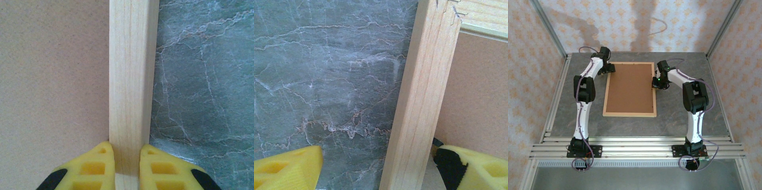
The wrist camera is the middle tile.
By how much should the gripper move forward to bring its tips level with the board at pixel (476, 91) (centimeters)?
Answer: Still 2.4 cm.
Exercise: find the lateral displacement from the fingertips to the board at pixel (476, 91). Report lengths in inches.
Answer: Probably 2.4 in to the right.
